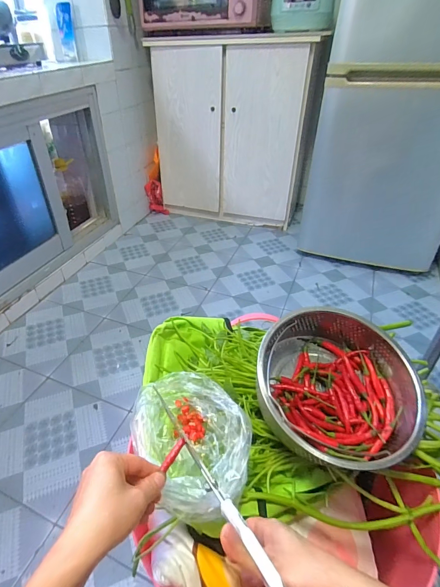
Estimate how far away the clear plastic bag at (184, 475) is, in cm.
42.6
